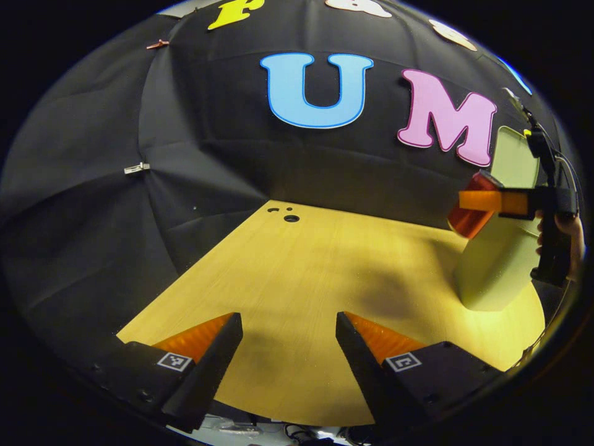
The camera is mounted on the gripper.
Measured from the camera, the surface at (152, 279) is 60.2 centimetres away.
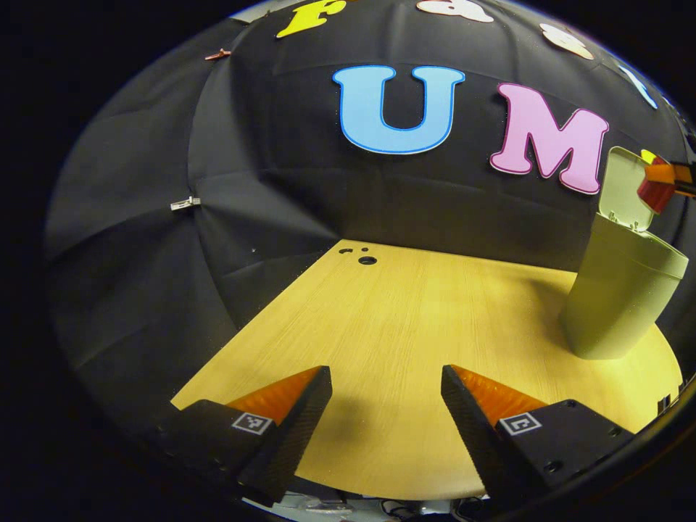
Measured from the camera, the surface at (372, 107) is 46.5 centimetres away.
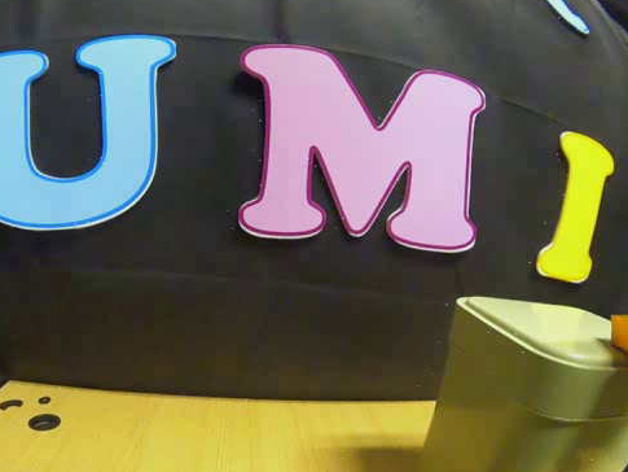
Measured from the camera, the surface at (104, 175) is 49.1 centimetres away.
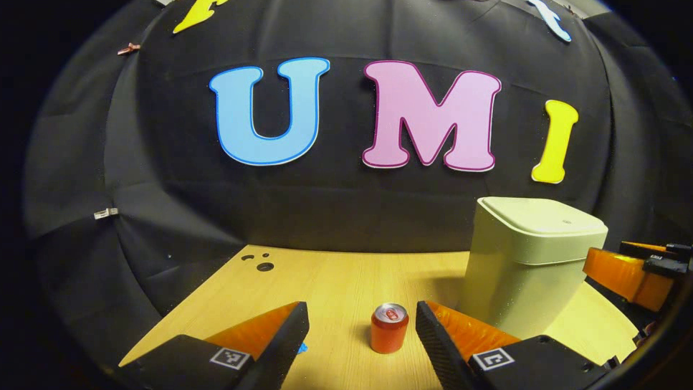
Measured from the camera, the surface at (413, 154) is 54.0 centimetres away.
